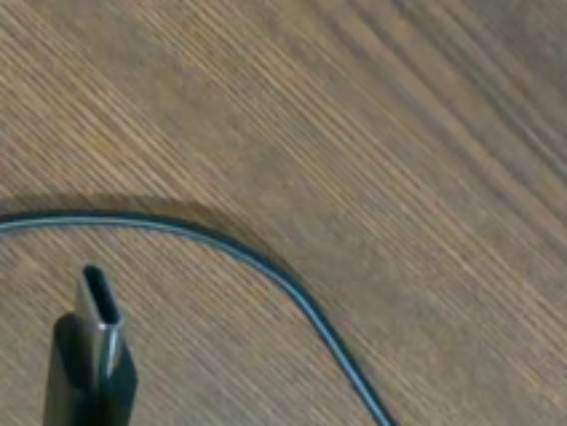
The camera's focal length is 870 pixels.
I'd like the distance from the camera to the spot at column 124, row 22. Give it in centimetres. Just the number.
25.5

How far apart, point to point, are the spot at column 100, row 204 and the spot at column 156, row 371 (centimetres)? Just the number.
5.1

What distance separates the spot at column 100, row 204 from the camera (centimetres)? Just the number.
25.0

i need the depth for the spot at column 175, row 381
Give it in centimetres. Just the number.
25.5

